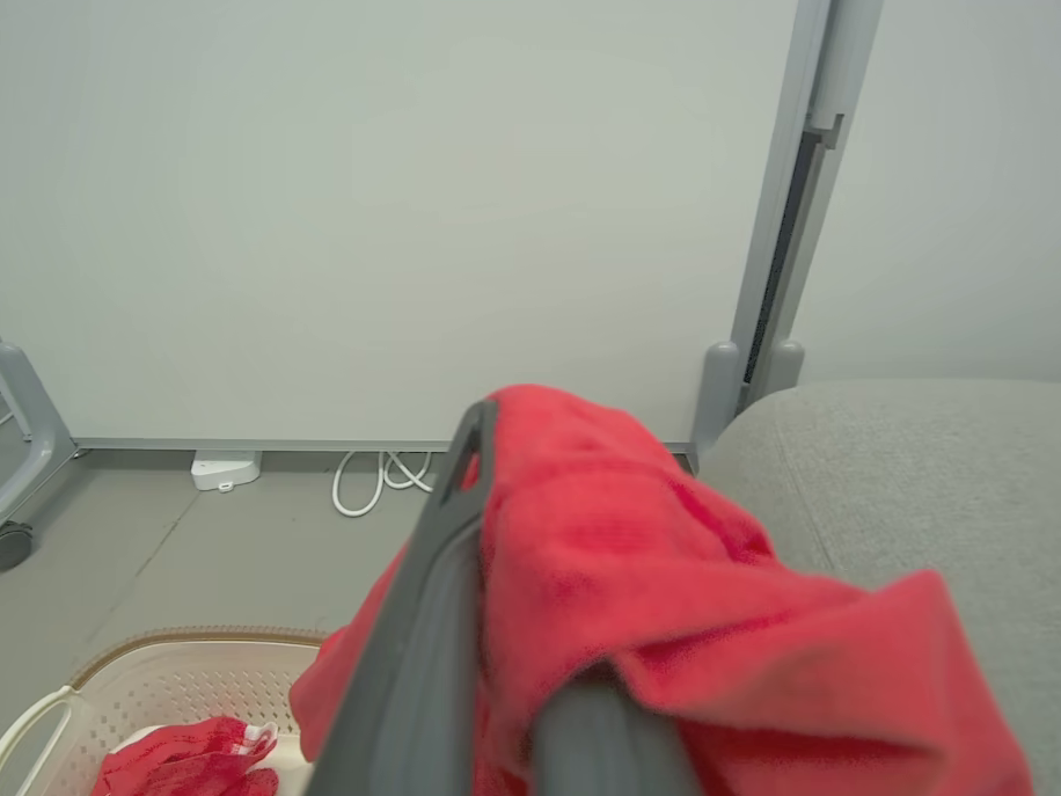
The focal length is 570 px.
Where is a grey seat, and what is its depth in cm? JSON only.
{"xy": [1056, 489], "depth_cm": 30.3}
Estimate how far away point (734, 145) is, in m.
0.568
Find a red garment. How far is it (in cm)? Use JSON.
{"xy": [176, 771], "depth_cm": 40.2}
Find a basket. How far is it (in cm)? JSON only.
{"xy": [192, 674], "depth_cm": 49.4}
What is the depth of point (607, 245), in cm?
63.2
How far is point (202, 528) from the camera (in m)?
0.784
